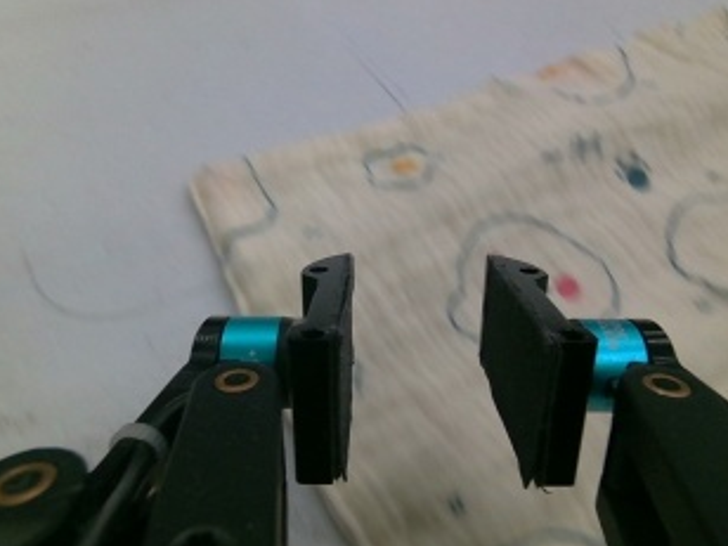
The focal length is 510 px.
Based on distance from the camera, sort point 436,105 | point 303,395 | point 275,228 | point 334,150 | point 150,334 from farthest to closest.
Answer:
point 436,105, point 334,150, point 275,228, point 150,334, point 303,395

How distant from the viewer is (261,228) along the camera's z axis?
17.1cm

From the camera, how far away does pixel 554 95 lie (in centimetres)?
22.6

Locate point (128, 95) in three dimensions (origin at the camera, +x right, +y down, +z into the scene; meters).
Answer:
(-0.093, -0.070, 0.203)

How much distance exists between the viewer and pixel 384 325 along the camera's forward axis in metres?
0.154

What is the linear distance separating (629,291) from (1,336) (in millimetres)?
191

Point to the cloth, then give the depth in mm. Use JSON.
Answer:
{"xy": [577, 249], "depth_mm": 177}

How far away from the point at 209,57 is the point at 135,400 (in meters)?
0.153

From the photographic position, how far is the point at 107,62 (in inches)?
8.43

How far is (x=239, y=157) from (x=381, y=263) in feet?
0.225

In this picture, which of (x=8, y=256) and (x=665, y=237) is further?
(x=665, y=237)

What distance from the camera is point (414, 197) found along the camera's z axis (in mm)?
184

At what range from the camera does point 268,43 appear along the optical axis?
23.0 centimetres

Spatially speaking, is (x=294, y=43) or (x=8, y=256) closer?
(x=8, y=256)

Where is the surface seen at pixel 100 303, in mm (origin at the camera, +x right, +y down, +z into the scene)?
(-77, 9, 150)

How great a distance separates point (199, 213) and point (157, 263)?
2.3 centimetres

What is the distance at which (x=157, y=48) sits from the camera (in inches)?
8.75

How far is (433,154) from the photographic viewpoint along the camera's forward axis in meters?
0.198
